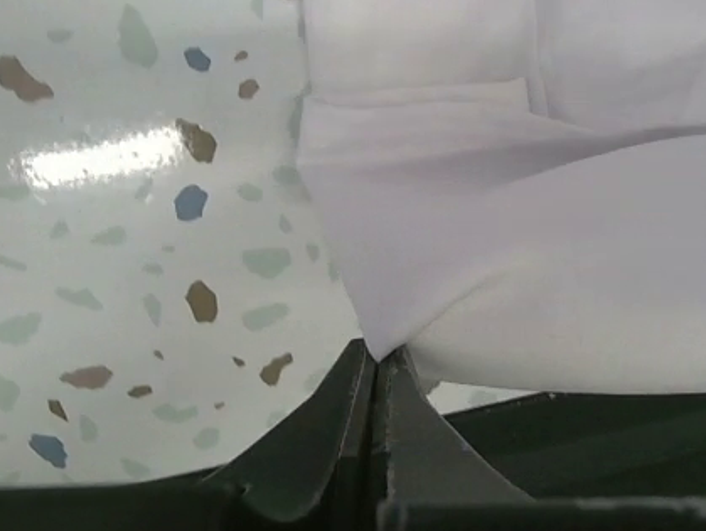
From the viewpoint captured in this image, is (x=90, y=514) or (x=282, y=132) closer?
(x=90, y=514)

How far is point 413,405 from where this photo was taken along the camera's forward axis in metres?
0.102

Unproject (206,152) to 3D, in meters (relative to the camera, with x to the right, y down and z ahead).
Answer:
(-0.057, -0.044, 0.260)

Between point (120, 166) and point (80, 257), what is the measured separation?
4.3cm

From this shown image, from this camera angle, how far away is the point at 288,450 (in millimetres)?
87

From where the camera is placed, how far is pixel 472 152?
0.241 metres

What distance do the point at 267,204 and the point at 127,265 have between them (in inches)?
2.45

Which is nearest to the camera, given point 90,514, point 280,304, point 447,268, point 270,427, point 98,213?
point 90,514

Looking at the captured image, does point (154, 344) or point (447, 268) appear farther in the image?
point (154, 344)

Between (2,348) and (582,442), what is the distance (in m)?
0.283

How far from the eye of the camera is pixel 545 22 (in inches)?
9.89

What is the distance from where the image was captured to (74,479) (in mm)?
322

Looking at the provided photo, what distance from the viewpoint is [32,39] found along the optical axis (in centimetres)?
23.6

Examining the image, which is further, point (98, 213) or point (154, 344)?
point (154, 344)

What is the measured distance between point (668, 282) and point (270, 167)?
0.162 meters

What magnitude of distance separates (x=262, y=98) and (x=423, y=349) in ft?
0.467

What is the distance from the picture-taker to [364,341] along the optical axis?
14.1cm

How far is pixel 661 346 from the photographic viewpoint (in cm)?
15.5

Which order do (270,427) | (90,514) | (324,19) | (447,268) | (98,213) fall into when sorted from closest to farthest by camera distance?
(90,514) → (447,268) → (324,19) → (98,213) → (270,427)

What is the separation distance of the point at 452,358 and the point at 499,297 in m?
0.018

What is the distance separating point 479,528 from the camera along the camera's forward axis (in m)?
0.032

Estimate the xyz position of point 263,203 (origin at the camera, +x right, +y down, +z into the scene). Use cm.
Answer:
(-3.6, -2.6, 27.2)

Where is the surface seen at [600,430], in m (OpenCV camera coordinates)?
(0.134, 0.089, 0.346)
